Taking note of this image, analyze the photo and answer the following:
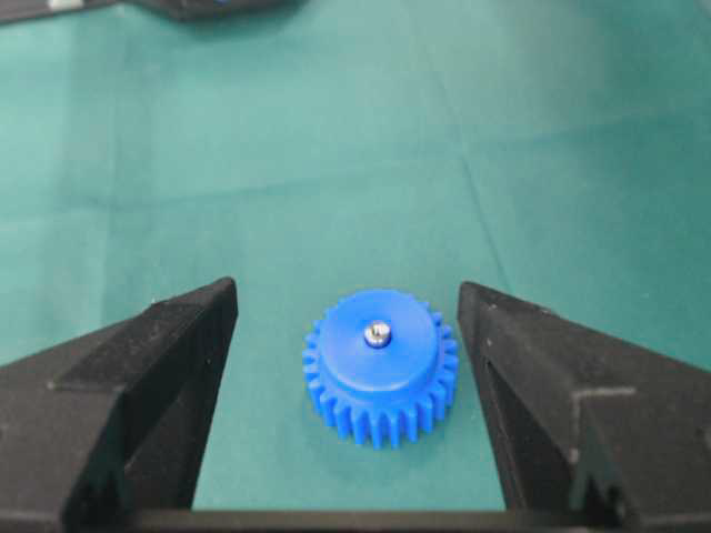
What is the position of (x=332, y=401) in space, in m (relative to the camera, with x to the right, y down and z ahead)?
(-0.009, 0.061, 0.357)

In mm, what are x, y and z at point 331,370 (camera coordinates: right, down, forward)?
(-9, 45, 347)

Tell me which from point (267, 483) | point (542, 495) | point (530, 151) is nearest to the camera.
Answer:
point (542, 495)

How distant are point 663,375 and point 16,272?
1.439 ft

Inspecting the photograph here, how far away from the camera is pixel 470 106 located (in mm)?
513

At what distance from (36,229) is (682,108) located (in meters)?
0.444

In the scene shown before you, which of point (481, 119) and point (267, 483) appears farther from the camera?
point (481, 119)

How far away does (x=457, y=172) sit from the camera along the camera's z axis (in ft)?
1.566

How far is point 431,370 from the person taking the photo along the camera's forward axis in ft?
1.151

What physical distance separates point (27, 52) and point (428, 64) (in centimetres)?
32.7

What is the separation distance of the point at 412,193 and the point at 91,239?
210 millimetres

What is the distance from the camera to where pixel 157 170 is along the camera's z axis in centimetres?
49.9

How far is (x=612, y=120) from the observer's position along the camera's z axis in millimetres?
495

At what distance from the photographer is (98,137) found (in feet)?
1.717

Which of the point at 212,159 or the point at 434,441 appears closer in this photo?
the point at 434,441

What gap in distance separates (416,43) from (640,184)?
20.6cm

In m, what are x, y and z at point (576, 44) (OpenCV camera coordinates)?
(0.169, -0.175, 0.544)

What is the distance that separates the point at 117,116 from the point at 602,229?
1.155 ft

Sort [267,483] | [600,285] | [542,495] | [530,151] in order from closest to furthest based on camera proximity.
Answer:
1. [542,495]
2. [267,483]
3. [600,285]
4. [530,151]

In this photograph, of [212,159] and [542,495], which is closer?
[542,495]

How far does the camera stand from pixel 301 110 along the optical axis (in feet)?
1.716

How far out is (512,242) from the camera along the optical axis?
1.444ft

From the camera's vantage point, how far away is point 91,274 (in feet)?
1.473
